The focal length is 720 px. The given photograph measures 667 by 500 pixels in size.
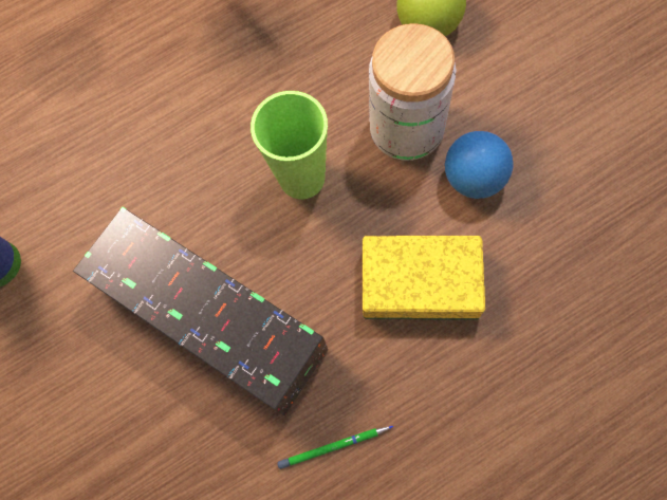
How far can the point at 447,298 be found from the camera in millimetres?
637

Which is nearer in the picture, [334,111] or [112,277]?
[112,277]

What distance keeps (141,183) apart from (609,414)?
0.497 metres

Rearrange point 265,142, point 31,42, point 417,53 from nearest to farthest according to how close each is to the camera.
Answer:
1. point 417,53
2. point 265,142
3. point 31,42

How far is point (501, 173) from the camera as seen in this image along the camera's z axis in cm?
65.4

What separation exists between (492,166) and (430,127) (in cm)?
6.6

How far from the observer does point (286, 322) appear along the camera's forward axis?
608 mm

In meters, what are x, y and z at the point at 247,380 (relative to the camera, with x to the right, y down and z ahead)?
(-0.071, 0.108, 0.596)

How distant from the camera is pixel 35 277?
704 mm

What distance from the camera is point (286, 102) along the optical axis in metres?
0.630

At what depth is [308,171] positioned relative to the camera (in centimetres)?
63.9

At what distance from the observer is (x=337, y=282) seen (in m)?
0.686

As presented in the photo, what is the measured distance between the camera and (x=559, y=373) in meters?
0.649

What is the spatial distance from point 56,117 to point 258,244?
262 millimetres

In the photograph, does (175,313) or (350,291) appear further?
(350,291)

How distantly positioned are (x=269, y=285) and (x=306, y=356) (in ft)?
0.367

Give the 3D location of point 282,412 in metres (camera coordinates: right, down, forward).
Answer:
(-0.045, 0.143, 0.631)
